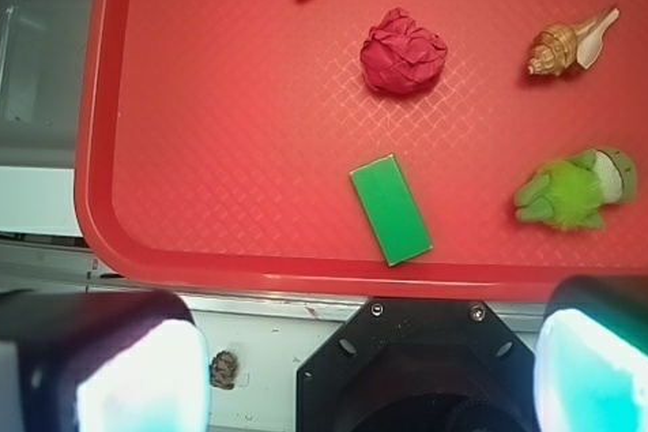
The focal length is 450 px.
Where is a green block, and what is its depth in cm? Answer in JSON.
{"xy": [391, 210], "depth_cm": 28.3}
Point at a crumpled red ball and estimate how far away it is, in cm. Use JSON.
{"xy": [403, 52], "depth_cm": 28.3}
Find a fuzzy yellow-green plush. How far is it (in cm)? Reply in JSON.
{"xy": [573, 190], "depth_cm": 26.1}
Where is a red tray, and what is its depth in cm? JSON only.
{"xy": [217, 164], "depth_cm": 30.6}
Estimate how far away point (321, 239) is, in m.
0.298
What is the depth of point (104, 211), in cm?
29.9
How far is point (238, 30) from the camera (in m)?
0.314
